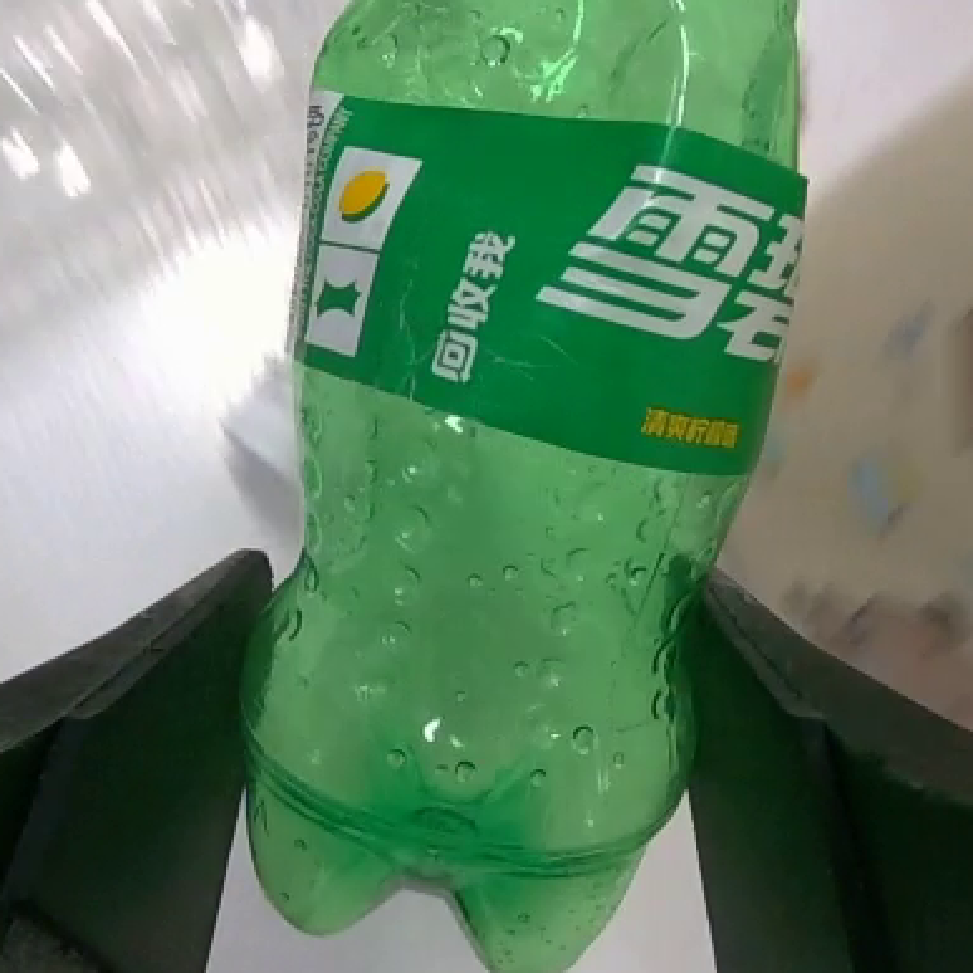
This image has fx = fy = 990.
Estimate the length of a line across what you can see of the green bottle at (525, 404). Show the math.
Physical size ≈ 5.2 cm
Endpoints: (300, 379), (762, 431)
Size in pixels = √((762 - 300)² + (431 - 379)²) = 465 px
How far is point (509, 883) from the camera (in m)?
0.115
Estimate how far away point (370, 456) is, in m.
0.106
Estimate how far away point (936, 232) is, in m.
0.219
